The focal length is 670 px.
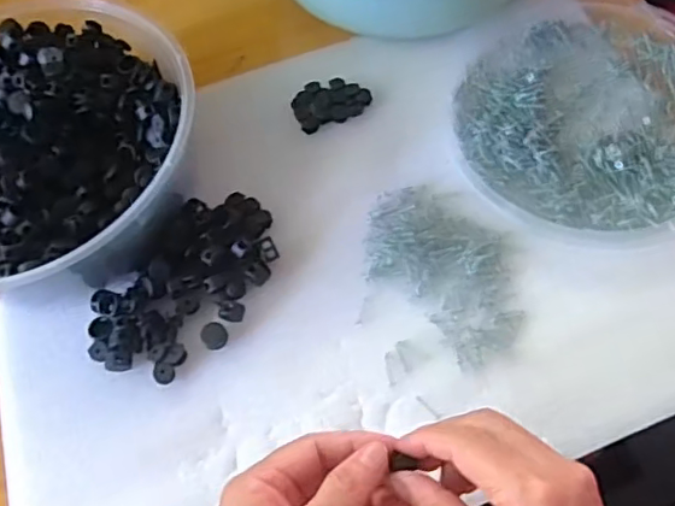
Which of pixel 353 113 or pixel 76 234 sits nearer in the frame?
pixel 76 234

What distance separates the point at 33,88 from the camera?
50.2cm

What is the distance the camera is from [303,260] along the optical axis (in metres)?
0.501

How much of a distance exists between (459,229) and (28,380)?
1.066 ft

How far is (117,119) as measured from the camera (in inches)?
20.25

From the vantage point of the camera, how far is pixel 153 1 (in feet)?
2.227

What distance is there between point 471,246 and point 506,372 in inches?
3.66

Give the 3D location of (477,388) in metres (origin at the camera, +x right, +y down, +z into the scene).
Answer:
(0.094, 0.089, 0.448)

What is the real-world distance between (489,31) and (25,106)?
1.252ft

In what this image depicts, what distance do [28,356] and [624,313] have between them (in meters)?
0.421

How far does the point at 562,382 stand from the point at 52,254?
34.5cm

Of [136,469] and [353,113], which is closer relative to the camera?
[136,469]

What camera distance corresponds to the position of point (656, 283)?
45.8 centimetres

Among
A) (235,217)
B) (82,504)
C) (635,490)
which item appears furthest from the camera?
(635,490)

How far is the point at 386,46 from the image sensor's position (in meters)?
0.571

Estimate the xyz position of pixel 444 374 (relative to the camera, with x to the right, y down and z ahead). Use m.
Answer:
(0.073, 0.080, 0.455)

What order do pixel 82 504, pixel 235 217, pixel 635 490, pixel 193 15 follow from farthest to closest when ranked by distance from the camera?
pixel 635 490, pixel 193 15, pixel 235 217, pixel 82 504

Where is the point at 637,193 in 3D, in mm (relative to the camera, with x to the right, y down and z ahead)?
(224, -45, 483)

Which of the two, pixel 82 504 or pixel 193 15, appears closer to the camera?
pixel 82 504

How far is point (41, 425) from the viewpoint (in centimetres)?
47.4

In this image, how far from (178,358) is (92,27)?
0.275 meters

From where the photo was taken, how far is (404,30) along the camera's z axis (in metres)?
0.566

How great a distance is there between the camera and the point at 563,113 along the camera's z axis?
0.522 m
